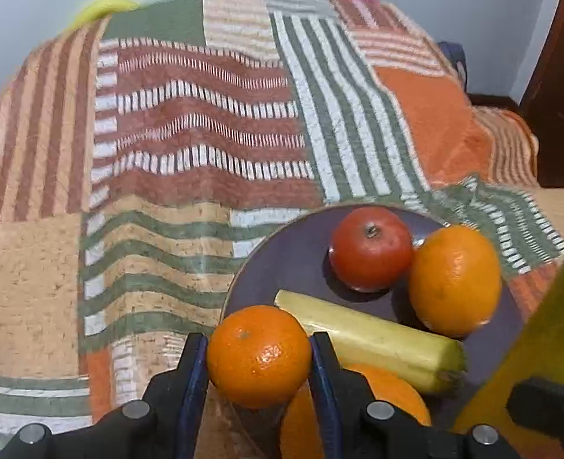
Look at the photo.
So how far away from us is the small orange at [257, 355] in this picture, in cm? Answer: Roughly 9.8 centimetres.
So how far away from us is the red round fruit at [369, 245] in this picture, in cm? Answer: The depth is 19.0 centimetres.
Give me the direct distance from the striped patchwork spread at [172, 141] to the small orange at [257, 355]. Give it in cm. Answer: My estimate is 20.8 centimetres.
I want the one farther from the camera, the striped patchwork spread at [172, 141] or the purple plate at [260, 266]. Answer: It's the striped patchwork spread.
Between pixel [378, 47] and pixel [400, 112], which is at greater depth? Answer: Pixel [378, 47], it's more distant.
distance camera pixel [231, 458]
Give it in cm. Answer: 14.0 centimetres.
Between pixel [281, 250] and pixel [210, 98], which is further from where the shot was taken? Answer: I think pixel [210, 98].
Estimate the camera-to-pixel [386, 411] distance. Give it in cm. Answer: 7.5 centimetres from the camera.
